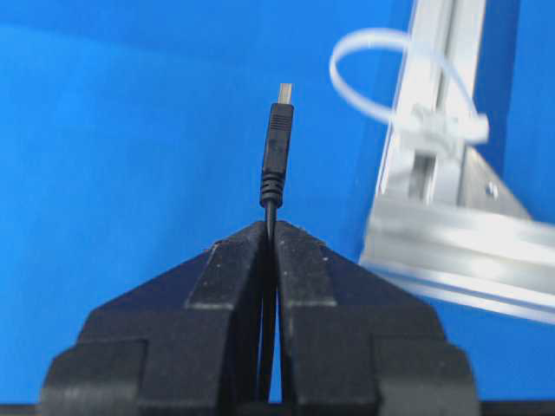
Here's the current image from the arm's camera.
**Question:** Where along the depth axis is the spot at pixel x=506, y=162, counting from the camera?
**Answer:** 24.5 centimeters

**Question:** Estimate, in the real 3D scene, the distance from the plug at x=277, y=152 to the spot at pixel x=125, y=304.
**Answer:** 9.2 centimeters

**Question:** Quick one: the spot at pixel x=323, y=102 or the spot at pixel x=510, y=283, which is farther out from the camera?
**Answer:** the spot at pixel x=323, y=102

